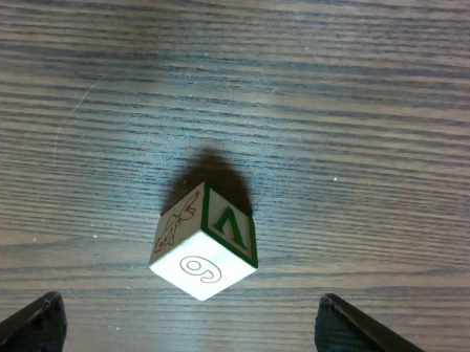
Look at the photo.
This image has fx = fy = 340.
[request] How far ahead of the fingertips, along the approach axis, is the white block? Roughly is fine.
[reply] 0.03 m
